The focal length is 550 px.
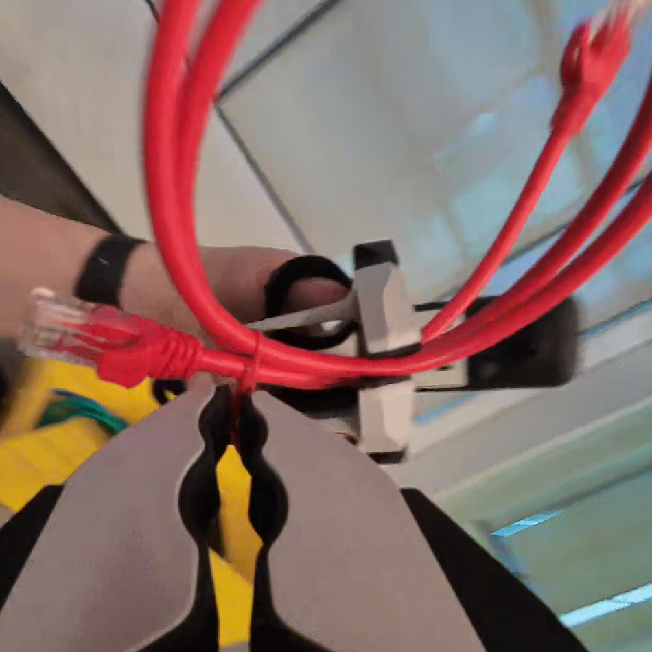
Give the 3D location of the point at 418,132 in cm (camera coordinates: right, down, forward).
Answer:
(41.1, -87.8, 296.8)

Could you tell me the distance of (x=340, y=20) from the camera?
2.701 m

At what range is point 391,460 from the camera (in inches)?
8.24

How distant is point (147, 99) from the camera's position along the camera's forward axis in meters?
0.095

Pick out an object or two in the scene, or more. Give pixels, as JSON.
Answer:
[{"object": "thin red tie", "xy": [249, 379]}]

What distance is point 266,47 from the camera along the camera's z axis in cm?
267.8

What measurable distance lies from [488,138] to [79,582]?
319.5 cm

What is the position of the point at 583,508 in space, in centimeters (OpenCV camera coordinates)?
(193.3, 143.6, 438.1)

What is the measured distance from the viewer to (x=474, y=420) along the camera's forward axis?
3.710 meters

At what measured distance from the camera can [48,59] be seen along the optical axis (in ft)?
8.094

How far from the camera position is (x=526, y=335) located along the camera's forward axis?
27.6 cm

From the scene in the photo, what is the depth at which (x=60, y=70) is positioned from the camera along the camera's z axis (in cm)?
249.4
